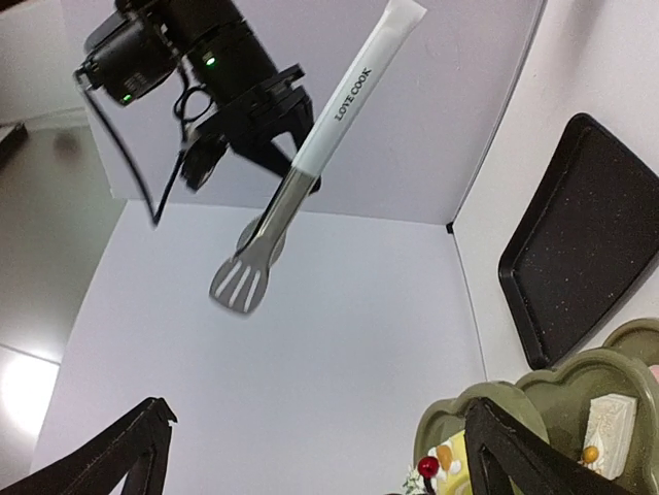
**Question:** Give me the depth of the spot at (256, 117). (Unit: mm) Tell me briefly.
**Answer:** The depth of the spot at (256, 117) is 232 mm.

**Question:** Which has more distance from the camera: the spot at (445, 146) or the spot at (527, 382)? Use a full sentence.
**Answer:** Checking the spot at (527, 382) against the spot at (445, 146), the farther from the camera turns out to be the spot at (445, 146).

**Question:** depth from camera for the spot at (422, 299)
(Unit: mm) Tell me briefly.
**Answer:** The spot at (422, 299) sits 787 mm from the camera.

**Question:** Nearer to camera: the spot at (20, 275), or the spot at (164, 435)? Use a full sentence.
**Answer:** When the spot at (20, 275) and the spot at (164, 435) are compared by distance to the camera, the closer is the spot at (164, 435).

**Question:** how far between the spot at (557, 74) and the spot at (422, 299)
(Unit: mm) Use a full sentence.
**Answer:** The direct distance between the spot at (557, 74) and the spot at (422, 299) works out to 557 mm.

